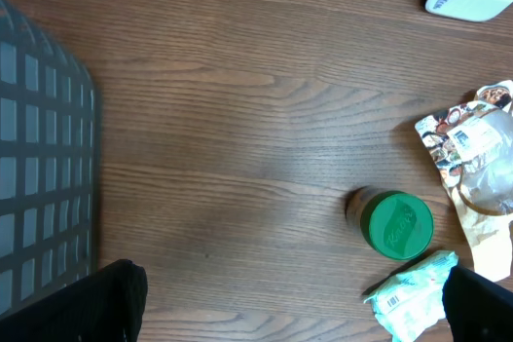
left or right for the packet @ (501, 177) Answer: Right
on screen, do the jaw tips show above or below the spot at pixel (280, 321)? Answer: Above
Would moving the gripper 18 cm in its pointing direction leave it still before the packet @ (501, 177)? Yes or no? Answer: Yes
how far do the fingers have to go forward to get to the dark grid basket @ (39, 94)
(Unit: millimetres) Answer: 150 mm
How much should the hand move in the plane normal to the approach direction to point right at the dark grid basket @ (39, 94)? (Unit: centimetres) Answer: Left 17.8 cm, up 2.2 cm
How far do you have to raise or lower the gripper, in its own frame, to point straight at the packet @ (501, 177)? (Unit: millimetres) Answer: Down 96 mm
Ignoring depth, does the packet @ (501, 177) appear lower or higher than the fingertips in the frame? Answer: Higher
